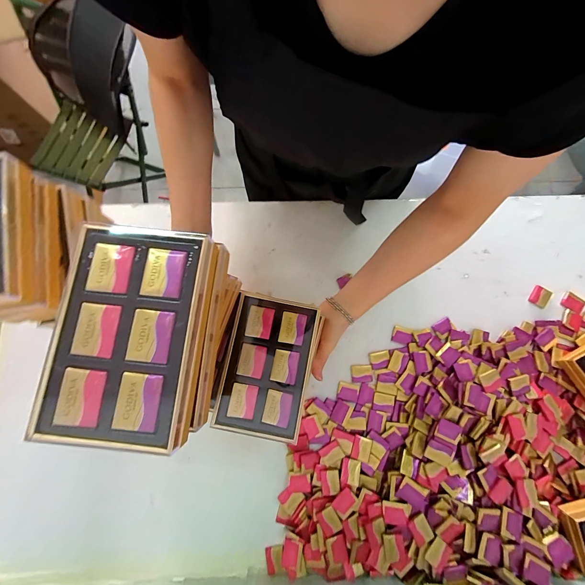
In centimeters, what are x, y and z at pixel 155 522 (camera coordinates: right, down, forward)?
(-25.4, 42.6, 51.3)

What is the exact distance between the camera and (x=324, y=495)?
19.11 inches

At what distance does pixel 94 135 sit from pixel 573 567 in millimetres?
1750

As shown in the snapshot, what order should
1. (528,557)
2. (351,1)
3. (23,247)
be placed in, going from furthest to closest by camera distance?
1. (528,557)
2. (23,247)
3. (351,1)

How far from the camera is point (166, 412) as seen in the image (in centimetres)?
20.2

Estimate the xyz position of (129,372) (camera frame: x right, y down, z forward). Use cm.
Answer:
(-12.2, 6.0, 20.7)

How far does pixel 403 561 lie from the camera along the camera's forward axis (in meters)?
0.451

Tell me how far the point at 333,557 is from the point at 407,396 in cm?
29.3

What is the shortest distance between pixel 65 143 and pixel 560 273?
163.7cm

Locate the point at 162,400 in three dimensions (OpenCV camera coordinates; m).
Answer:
(-0.095, 0.079, 0.203)

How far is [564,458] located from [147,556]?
2.581ft

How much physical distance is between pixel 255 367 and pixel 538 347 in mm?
586

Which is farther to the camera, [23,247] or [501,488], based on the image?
[501,488]

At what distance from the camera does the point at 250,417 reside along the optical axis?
334 millimetres

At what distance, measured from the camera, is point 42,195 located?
352mm

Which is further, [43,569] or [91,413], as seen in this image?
[43,569]

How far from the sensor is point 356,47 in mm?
181

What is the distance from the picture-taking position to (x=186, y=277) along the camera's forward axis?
221 mm

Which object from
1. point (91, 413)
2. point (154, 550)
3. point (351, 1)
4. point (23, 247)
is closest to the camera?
point (351, 1)

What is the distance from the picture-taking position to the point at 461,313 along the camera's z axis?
57.3 cm

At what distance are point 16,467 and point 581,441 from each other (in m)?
1.040

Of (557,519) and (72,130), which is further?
(72,130)

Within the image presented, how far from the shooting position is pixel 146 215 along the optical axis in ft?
1.986
